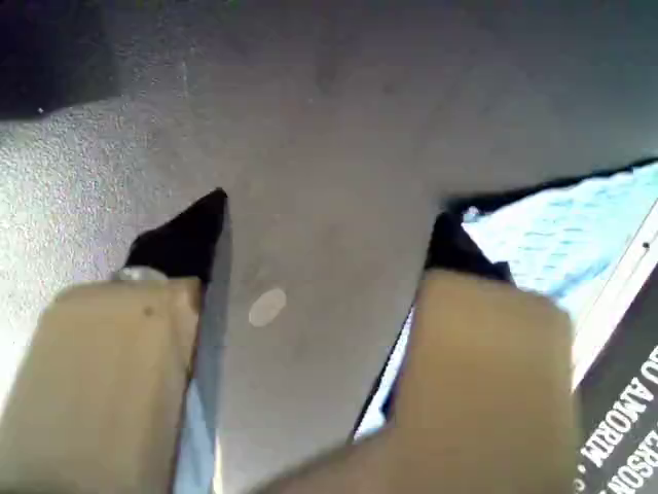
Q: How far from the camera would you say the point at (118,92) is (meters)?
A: 0.184 m
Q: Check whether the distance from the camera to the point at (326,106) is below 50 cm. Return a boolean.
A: True
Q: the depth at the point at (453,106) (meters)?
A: 0.270 m
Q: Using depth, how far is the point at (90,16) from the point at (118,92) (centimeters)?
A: 2.5 cm
